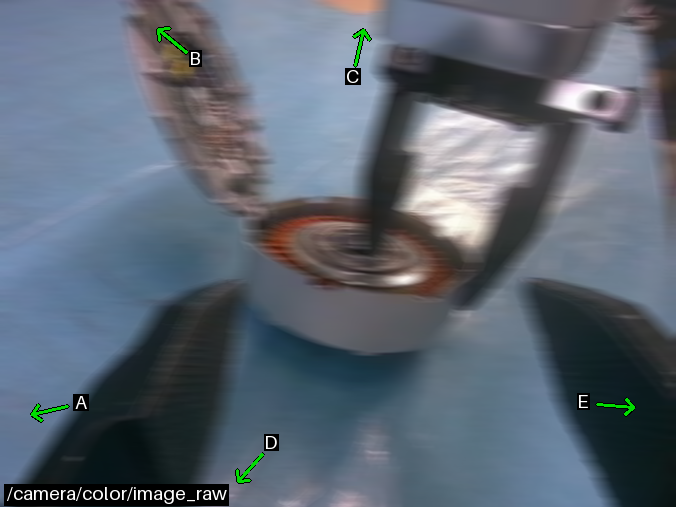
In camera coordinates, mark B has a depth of 5 in.
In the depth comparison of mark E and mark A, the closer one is mark E.
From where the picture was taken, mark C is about 18 in away.
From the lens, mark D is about 5 in away.
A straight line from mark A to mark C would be 18 in long.
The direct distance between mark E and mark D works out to 4 in.
